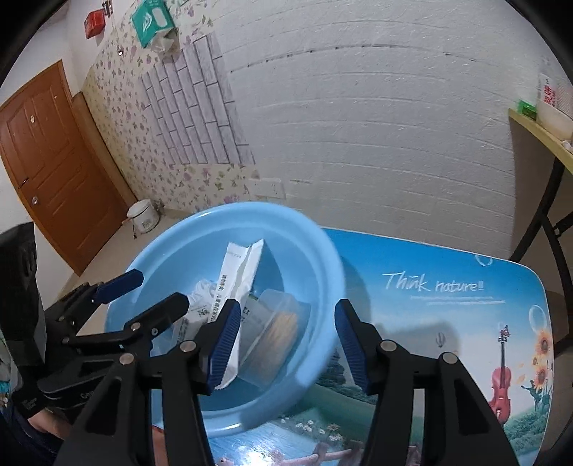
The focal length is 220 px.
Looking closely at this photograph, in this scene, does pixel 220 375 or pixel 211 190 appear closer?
pixel 220 375

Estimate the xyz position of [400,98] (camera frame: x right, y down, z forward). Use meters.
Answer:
(0.306, -0.401, 0.435)

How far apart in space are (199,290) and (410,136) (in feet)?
2.120

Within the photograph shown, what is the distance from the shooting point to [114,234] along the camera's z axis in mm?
1753

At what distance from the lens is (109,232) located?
1694 mm

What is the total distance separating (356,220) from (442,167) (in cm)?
40.4

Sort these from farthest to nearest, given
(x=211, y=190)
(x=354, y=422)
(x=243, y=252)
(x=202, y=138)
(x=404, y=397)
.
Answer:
1. (x=211, y=190)
2. (x=202, y=138)
3. (x=243, y=252)
4. (x=354, y=422)
5. (x=404, y=397)

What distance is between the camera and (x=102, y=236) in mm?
1635

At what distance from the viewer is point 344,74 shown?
1.499ft

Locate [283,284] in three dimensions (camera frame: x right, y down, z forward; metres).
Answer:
(-0.005, 0.047, 0.262)

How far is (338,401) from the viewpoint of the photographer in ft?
0.555

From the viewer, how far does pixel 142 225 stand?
4.877ft

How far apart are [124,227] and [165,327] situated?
7.496ft

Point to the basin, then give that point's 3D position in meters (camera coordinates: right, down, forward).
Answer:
[322,251], at (0.030, 0.004, 0.187)

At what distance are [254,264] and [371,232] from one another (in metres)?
0.717

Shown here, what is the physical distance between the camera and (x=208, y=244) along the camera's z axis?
0.282m

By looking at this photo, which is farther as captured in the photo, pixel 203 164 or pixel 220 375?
pixel 203 164

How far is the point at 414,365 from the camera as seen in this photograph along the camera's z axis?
0.212ft

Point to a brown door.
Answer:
(53, 161)
